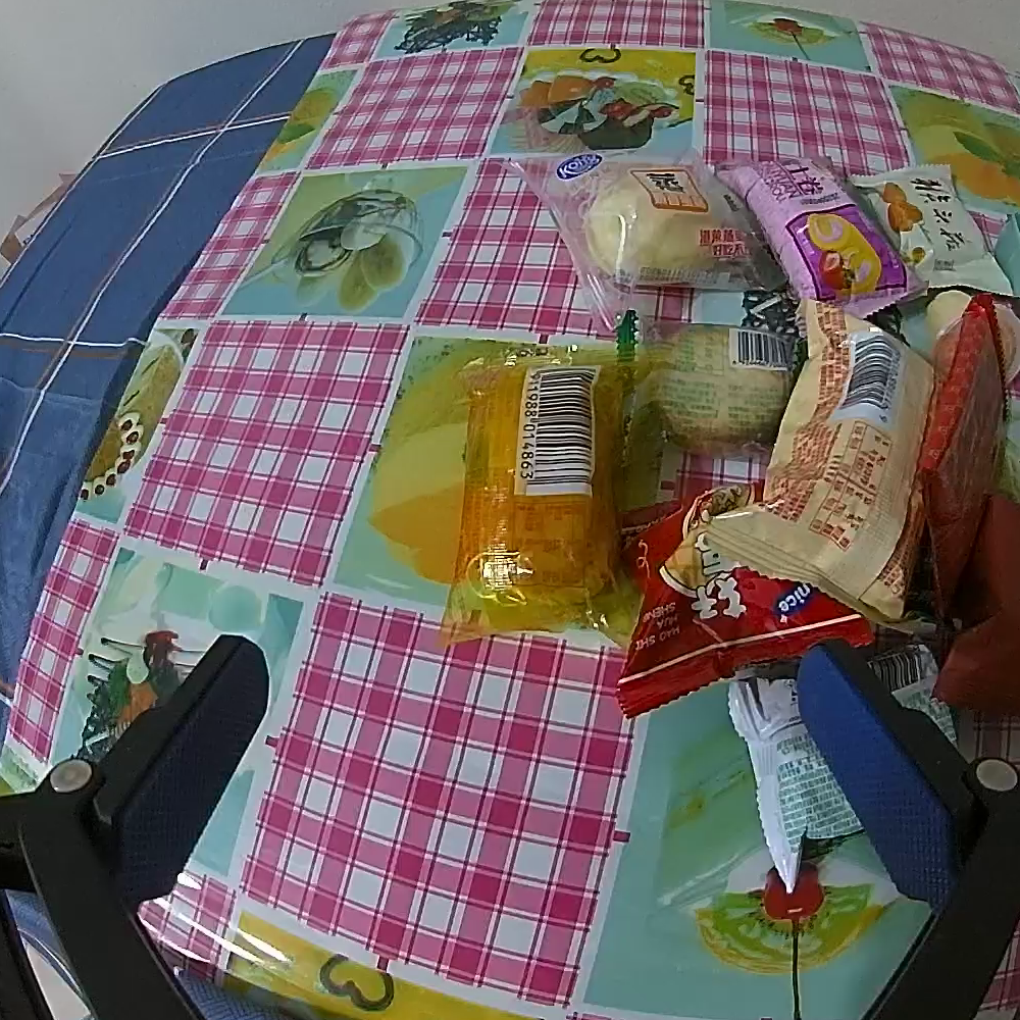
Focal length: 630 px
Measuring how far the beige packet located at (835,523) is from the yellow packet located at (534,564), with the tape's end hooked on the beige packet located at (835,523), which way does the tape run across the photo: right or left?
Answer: left
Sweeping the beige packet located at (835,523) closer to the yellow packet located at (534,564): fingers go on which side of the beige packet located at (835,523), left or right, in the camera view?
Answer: right
